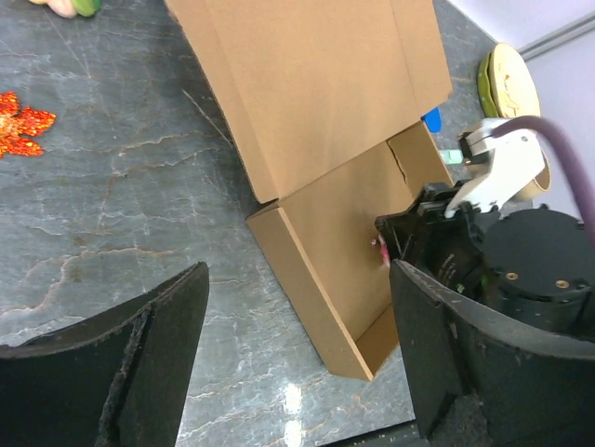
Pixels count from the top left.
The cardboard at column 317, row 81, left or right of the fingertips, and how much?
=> 1.6 cm right.
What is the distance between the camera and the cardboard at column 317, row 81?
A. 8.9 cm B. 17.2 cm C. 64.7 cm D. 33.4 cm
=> D
